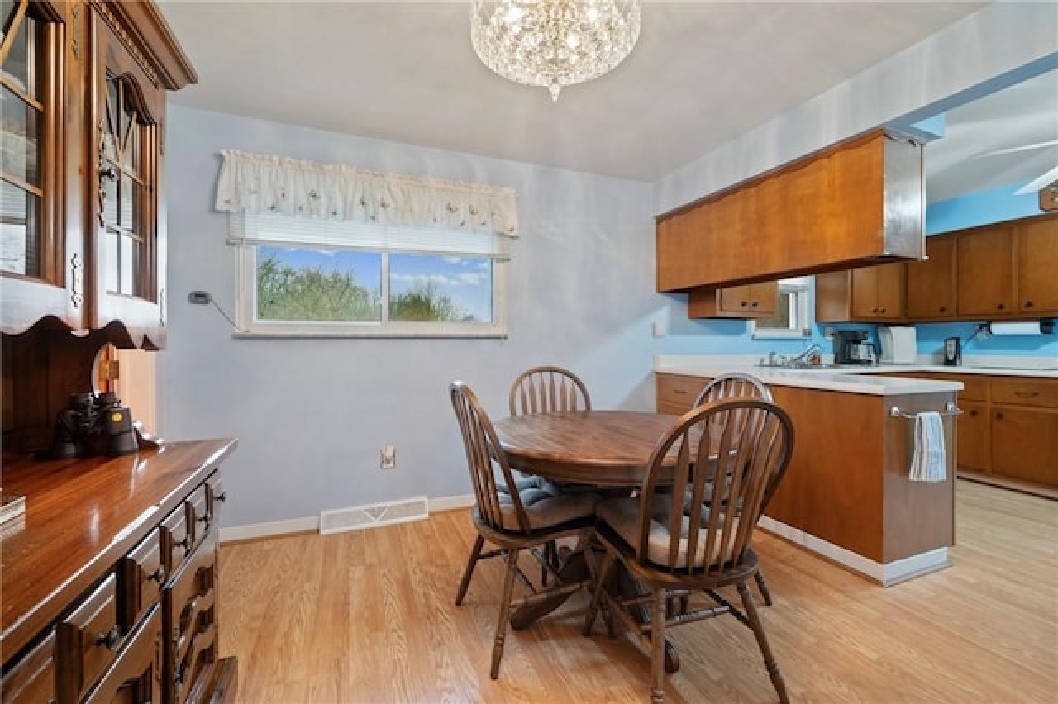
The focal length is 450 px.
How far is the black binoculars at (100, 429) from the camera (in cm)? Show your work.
Endpoints: (51, 447), (139, 447)
True span ≈ 23.1 cm
Span in the image = 139 - 51 = 88 px
Depth = focal length * true span / span in the image = 450 * 23.1 / 88 = 118.1 cm
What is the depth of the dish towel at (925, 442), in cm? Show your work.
Endpoints: (927, 411), (927, 482)
True span ≈ 31.9 cm
Span in the image = 482 - 411 = 71 px
Depth = focal length * true span / span in the image = 450 * 31.9 / 71 = 202.2 cm
